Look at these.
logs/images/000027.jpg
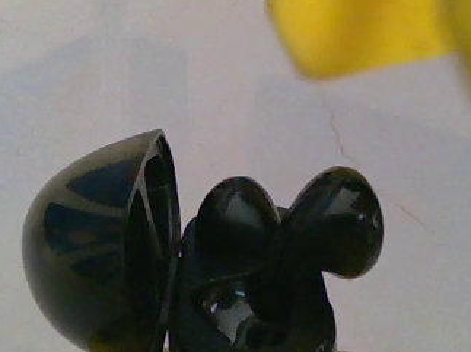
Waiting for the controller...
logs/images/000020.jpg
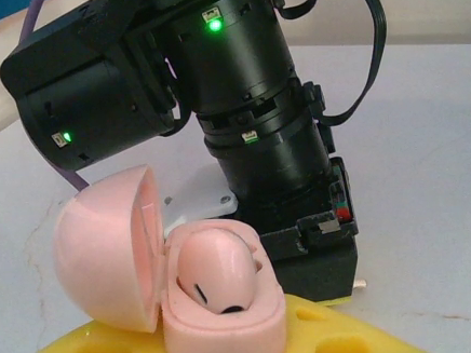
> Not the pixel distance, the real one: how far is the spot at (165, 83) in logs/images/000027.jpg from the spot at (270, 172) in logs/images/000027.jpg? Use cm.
Around 13.6 cm.
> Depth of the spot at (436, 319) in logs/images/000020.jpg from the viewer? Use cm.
The camera is 26.4 cm from the spot at (436, 319) in logs/images/000020.jpg.
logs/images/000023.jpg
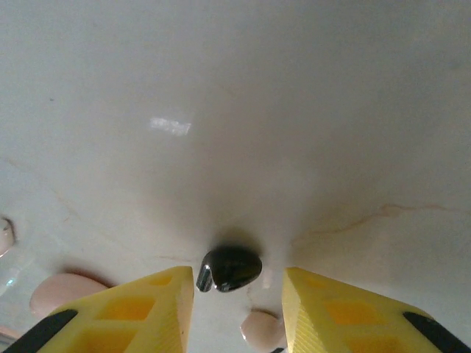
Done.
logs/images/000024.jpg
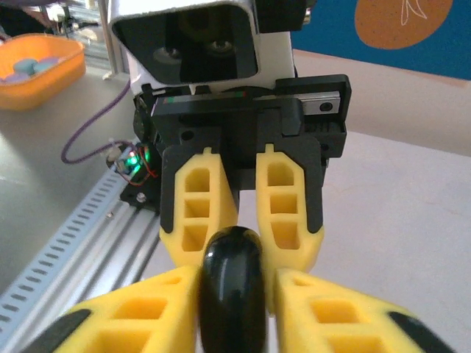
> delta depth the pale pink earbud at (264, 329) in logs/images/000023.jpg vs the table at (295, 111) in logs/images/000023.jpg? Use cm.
5.2 cm.
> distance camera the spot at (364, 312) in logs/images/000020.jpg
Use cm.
27.6 cm, roughly.
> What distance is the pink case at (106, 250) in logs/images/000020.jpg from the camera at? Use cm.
Estimated at 6.1 cm.
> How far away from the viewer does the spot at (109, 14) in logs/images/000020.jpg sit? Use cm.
16.9 cm from the camera.
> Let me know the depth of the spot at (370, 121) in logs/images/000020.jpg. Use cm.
45.2 cm, roughly.
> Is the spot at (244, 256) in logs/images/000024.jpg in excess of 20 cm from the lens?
no
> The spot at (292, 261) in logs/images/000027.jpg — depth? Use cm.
About 7.5 cm from the camera.
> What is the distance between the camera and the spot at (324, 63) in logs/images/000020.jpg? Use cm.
Somewhere near 58.9 cm.
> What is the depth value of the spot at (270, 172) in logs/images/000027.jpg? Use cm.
The spot at (270, 172) in logs/images/000027.jpg sits about 36.0 cm away.
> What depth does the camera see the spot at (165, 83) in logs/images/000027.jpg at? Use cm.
About 44.9 cm.
